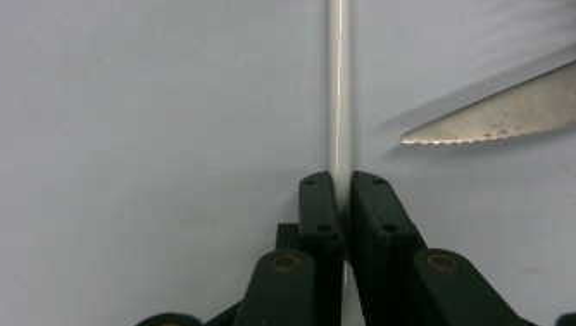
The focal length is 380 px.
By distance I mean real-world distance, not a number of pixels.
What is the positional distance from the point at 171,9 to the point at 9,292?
0.092m

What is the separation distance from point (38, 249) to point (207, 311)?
0.051 m

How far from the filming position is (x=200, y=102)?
10.6cm

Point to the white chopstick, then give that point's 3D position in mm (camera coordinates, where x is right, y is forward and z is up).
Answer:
(340,75), at (15, 104, 24)

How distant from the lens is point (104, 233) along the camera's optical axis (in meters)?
0.108

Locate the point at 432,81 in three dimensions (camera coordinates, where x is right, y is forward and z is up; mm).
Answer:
(41, 104, 23)

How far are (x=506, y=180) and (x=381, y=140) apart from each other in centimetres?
3.8

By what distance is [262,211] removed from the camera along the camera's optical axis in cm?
10.7

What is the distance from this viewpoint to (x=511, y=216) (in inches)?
4.11

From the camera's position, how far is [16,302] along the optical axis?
11.0cm

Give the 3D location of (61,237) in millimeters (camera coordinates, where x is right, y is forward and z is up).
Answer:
(-64, 109, -21)

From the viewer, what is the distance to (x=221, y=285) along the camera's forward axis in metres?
0.108

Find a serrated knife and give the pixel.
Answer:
(549,107)

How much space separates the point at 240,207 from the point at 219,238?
0.011 meters

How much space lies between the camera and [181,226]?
0.108 metres

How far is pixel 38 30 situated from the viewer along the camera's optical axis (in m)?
0.107
